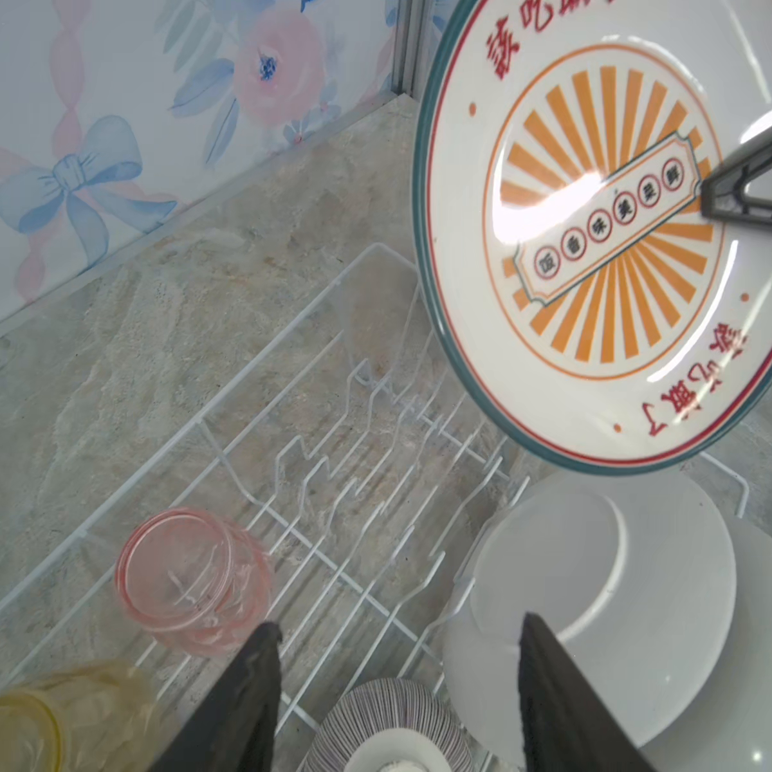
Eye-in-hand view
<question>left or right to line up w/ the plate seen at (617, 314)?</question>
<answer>Right</answer>
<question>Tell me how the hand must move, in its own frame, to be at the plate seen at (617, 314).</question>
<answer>Right: 104 mm / up: 31 mm / forward: 126 mm</answer>
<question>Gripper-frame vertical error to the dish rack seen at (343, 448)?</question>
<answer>Down: 134 mm</answer>
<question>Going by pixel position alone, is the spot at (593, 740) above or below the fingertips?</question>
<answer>Below</answer>
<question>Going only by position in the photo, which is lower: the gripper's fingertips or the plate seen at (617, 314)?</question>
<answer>The gripper's fingertips</answer>
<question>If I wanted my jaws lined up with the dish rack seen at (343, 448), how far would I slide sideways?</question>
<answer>Left: 41 mm</answer>
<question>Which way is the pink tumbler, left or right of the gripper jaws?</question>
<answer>Left</answer>
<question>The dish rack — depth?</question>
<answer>~404 mm</answer>
